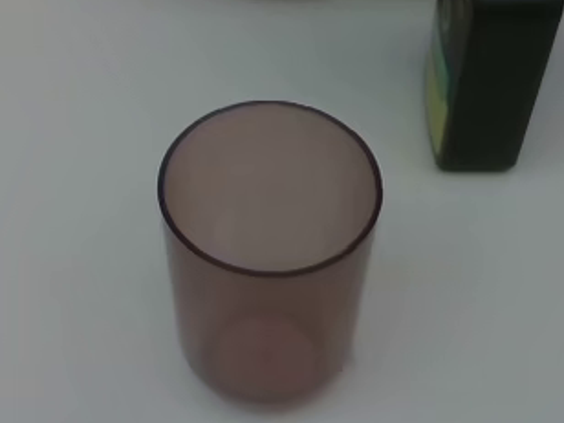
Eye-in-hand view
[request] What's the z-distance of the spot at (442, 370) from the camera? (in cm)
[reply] 42 cm
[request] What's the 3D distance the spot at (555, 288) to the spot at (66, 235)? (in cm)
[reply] 20 cm
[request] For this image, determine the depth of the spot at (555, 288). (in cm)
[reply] 44 cm
